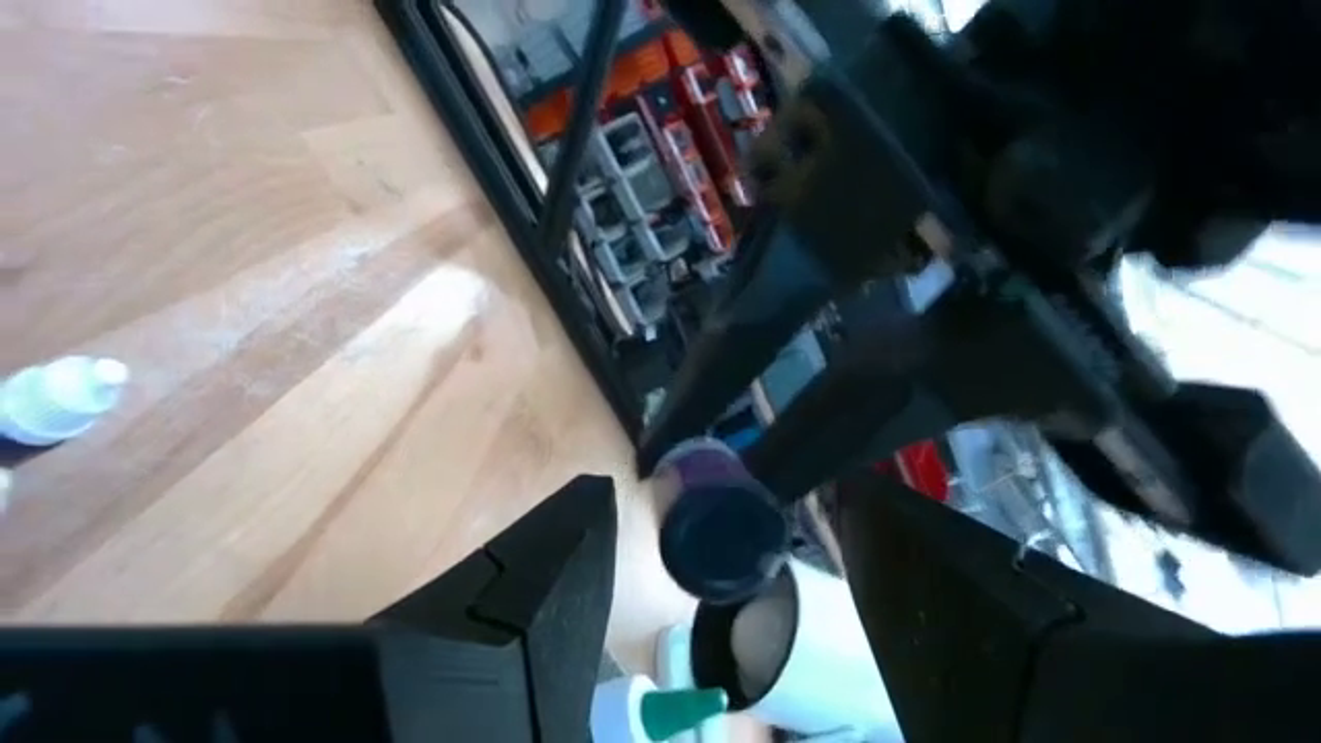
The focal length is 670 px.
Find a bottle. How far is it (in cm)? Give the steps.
Location: (62, 393)
Edges: (41, 365), (72, 435)
Span in pixels = sqrt((72 - 41)^2 + (435 - 365)^2) = 77 px
Physical span: about 1.6 cm
Distance = focal length * physical span / span in pixels = 670 * 1.6 / 77 = 13.9 cm
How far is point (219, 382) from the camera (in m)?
0.23
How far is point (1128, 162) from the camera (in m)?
0.11
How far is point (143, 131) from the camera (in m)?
0.24
